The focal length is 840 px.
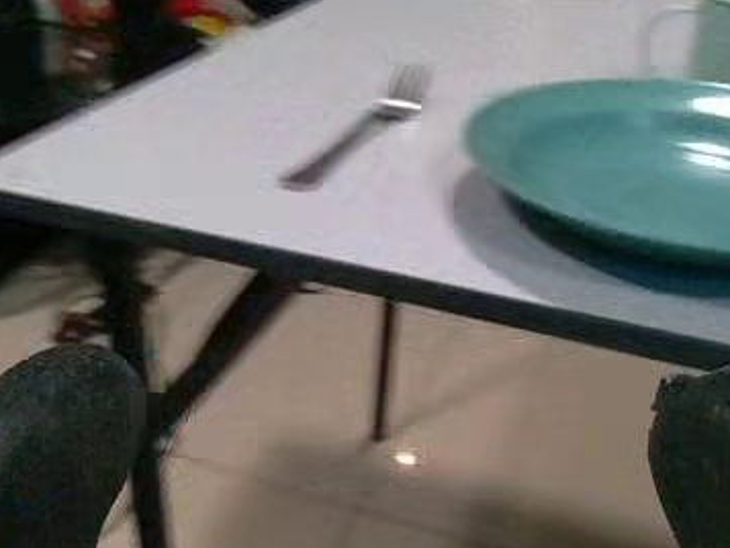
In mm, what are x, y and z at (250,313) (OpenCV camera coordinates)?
(-97, 34, 701)

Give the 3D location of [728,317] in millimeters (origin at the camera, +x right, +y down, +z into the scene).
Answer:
(162, 20, 377)

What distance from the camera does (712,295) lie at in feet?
1.280

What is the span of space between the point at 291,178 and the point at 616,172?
0.624ft

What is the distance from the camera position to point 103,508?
3.43 inches

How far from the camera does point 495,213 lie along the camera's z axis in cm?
45.7

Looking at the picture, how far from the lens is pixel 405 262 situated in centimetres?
41.8

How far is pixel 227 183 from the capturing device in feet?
1.657

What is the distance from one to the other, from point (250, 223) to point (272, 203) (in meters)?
0.025

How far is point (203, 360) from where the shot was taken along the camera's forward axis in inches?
27.34

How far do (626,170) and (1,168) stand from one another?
382 millimetres

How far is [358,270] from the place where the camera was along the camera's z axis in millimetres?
419

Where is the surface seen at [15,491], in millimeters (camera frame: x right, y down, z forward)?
(-29, 18, 67)

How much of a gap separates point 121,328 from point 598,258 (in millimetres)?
297

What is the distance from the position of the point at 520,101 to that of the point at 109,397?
0.467 m

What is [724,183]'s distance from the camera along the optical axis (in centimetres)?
47.5

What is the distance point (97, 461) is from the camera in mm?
83

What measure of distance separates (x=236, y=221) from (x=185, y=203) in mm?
41
